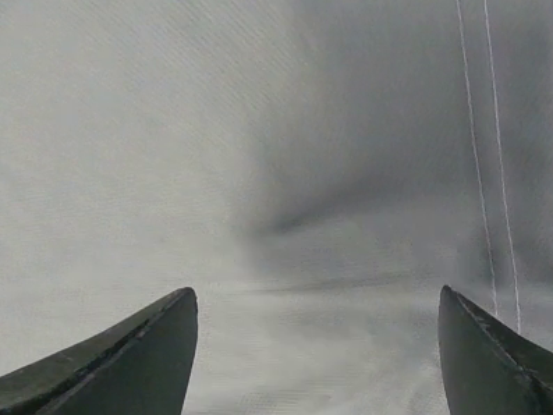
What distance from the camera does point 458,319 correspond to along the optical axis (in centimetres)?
11.8

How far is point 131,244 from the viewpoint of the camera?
0.603 feet

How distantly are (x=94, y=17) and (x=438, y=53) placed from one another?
3.56 inches

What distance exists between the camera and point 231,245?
0.569 feet

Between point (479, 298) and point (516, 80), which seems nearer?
point (516, 80)

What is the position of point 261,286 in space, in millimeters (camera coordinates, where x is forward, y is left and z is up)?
(177, 5, -25)

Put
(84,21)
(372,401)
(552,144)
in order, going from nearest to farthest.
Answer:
(552,144) → (84,21) → (372,401)

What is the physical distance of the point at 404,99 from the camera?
0.138m

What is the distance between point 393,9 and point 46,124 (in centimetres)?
10.7

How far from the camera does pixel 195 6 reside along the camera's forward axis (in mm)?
143

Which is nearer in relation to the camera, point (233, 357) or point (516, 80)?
point (516, 80)

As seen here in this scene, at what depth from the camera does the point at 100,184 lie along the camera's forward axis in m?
0.176

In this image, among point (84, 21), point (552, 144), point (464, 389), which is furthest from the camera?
point (84, 21)

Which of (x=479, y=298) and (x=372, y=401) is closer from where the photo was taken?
(x=479, y=298)

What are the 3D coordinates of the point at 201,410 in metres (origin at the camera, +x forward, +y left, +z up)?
(0.213, 0.029, -0.079)

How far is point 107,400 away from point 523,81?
11.3 cm

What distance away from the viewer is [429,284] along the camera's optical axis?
0.160 m

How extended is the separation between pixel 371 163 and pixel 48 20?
9.5 centimetres

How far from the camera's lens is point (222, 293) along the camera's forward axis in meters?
0.183

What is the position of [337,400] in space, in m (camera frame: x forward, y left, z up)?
(0.191, -0.022, -0.069)

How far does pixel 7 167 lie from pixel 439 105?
0.443 ft

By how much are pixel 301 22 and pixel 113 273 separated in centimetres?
10.7

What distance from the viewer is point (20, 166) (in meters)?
0.182
